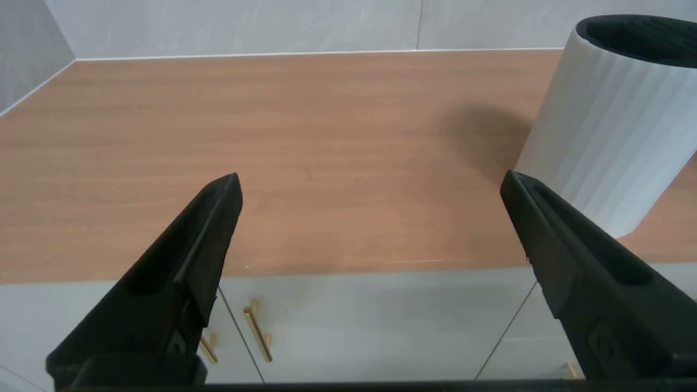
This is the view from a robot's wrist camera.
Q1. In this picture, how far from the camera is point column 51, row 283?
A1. 372 millimetres.

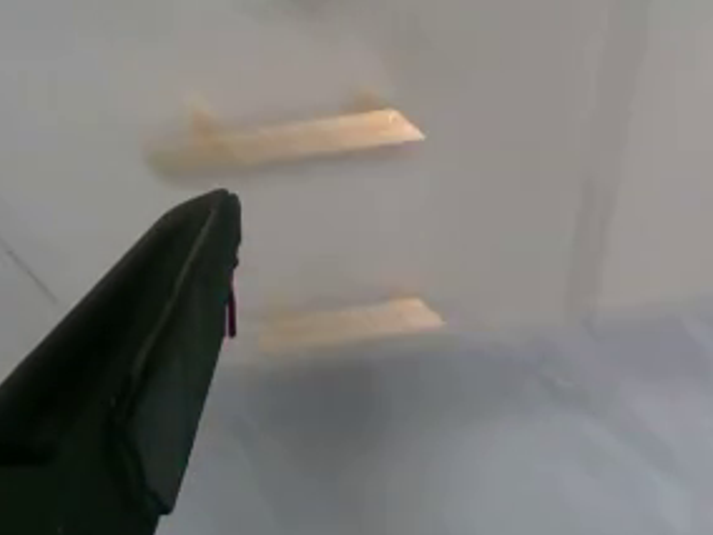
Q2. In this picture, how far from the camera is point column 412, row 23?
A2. 455 millimetres.

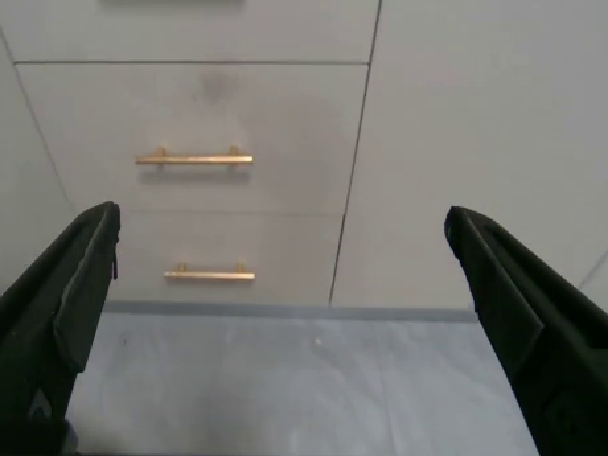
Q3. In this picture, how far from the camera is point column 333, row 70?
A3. 491 millimetres.

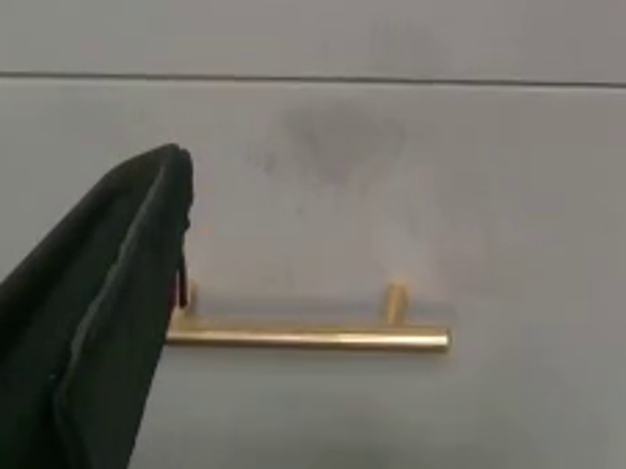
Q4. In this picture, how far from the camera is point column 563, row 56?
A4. 284 millimetres.

